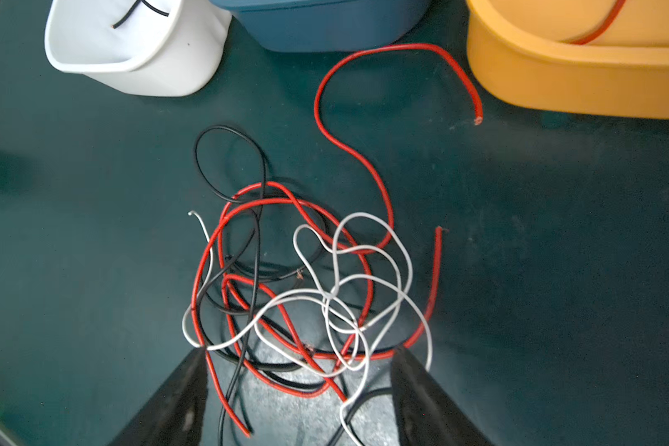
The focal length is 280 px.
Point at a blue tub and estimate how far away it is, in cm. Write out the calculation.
Pixel: (356, 16)
Opposite edges: (217, 6), (427, 6)
Apparent span = 427 − 217 = 210 px
Physical span ≈ 13.1 cm
Depth = focal length × physical span ÷ apparent span = 280 × 13.1 ÷ 210 = 17.5 cm
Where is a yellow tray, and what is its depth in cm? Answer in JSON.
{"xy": [536, 3], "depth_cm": 16.6}
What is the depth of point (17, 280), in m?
0.319
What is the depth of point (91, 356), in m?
0.258
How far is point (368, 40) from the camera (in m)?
0.187
